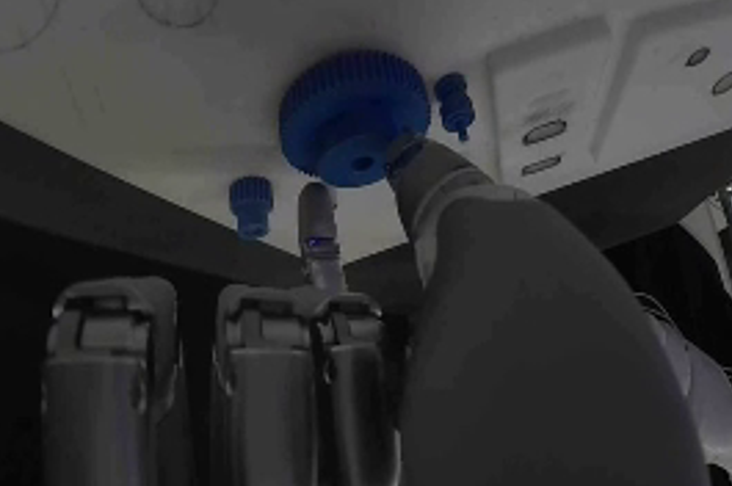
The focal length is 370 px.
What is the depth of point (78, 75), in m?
0.089
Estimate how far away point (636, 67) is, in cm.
14.0
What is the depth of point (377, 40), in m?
0.118
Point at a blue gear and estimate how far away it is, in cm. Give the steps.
Pixel: (341, 120)
Edges: (299, 168), (405, 63)
Apparent span = √((405 - 299)² + (168 - 63)²) = 149 px
True span ≈ 5.2 cm
Distance from the camera = focal length × true span / apparent span = 370 × 5.2 / 149 = 12.9 cm
